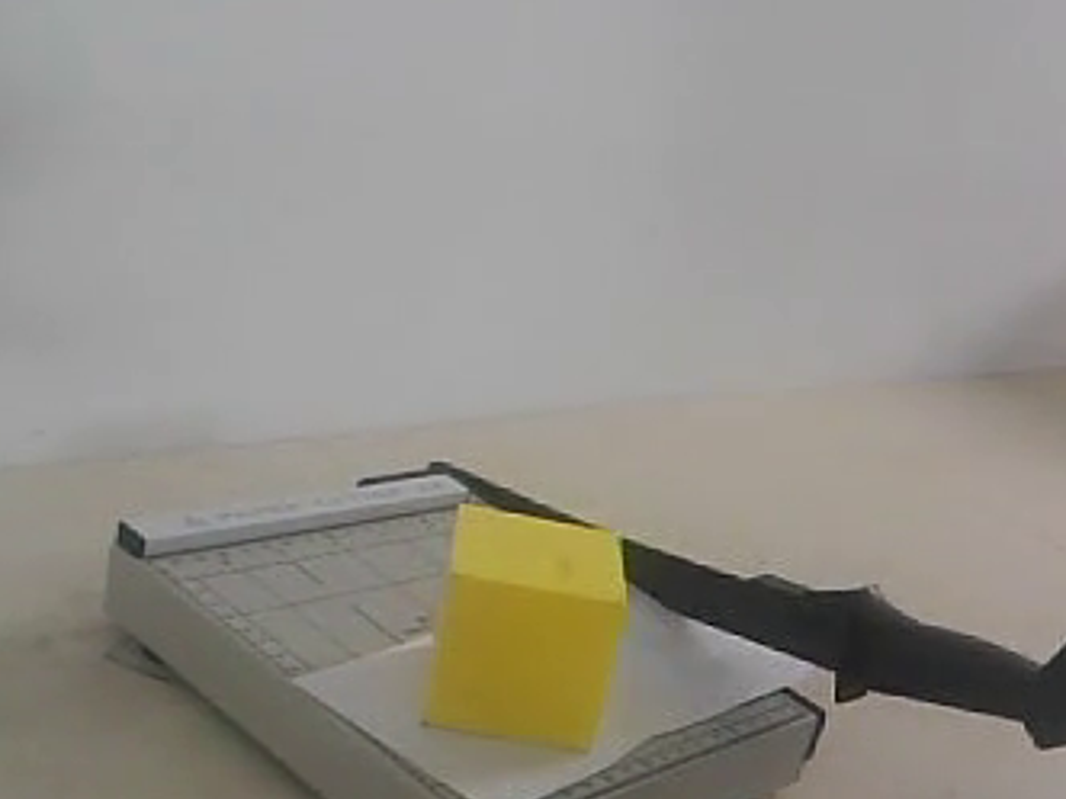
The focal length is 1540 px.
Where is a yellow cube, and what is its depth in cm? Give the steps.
Position in the image: (531, 624)
Edge pixels: (510, 736), (550, 522)
Apparent size = √((550 - 510)² + (736 - 522)²) = 218 px
Actual size ≈ 7.9 cm
Depth = focal length · actual size / apparent size = 1540 · 7.9 / 218 = 55.8 cm
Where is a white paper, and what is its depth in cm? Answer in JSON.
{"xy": [688, 672], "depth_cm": 61.7}
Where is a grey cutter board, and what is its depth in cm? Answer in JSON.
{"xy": [258, 595], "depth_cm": 58.9}
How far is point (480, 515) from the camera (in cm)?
55.7
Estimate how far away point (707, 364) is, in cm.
104.9
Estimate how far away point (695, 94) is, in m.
0.913
